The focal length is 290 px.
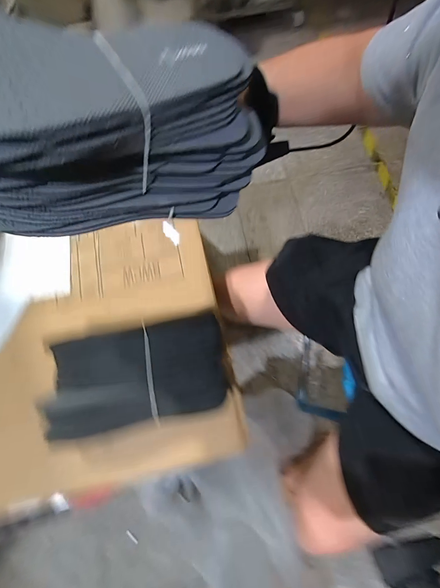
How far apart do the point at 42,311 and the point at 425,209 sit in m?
0.533

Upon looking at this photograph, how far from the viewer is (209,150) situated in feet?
0.745

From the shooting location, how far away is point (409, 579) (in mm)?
278

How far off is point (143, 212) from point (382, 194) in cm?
119.5

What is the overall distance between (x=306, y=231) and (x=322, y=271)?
0.761 m

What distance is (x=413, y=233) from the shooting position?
0.220 m

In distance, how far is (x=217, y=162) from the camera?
0.240 meters

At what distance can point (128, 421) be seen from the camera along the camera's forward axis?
15.22 inches

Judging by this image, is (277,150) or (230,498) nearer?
(277,150)

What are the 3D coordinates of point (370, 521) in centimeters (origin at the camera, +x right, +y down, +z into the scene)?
(21.9, 32.5, 43.4)

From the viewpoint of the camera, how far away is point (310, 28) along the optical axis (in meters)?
1.508

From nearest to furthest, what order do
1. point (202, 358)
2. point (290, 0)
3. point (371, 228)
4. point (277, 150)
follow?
point (277, 150) → point (202, 358) → point (371, 228) → point (290, 0)

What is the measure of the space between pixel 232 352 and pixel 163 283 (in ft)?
1.884

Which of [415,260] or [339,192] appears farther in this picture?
[339,192]

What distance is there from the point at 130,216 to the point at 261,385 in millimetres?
831

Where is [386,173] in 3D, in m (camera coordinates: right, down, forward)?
(0.704, -0.512, 1.144)

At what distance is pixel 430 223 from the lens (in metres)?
0.206

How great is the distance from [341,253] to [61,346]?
17.36 inches

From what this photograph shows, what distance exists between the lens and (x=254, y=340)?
40.82 inches

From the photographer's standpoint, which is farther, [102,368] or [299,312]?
[299,312]

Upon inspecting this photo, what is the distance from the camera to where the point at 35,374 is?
1.445ft

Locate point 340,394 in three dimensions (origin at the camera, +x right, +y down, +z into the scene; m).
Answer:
(0.407, 0.329, 0.978)

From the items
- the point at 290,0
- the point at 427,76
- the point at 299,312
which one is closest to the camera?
the point at 427,76
